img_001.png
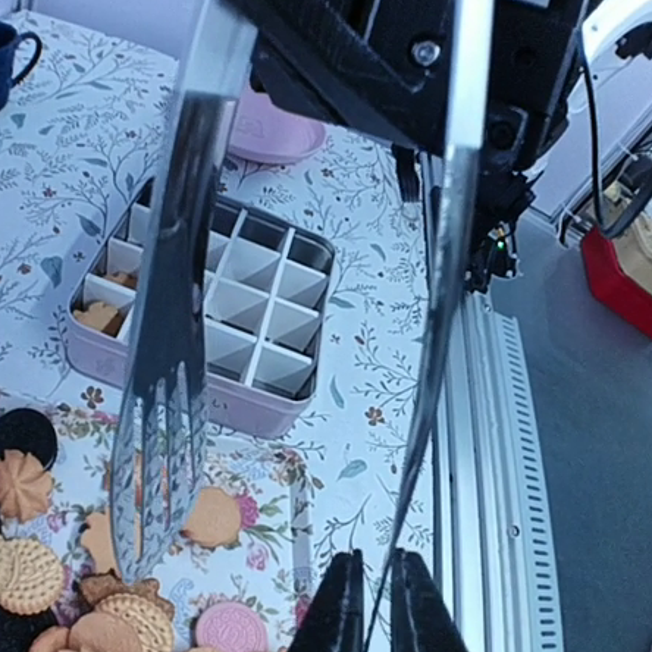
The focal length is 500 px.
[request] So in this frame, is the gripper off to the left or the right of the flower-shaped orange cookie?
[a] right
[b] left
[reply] [a] right
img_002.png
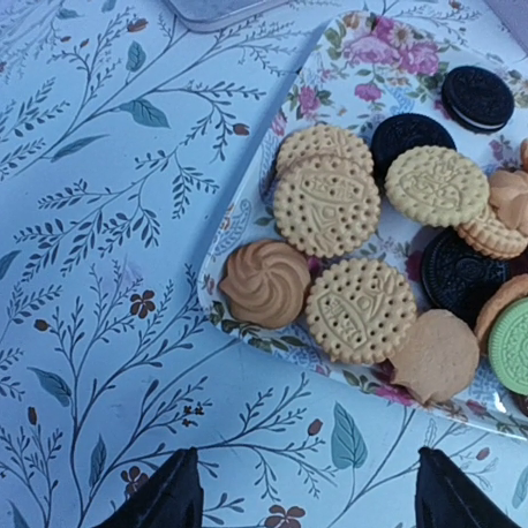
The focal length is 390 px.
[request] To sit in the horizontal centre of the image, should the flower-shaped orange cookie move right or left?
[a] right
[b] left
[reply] [b] left
